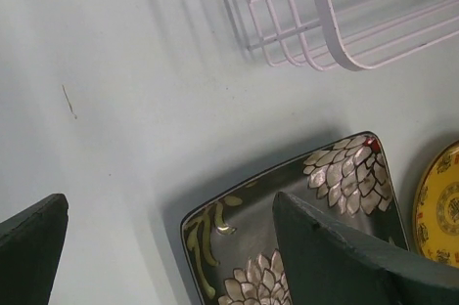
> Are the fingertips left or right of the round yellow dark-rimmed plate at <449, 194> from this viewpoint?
left
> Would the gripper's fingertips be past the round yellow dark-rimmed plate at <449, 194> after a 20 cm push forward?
yes
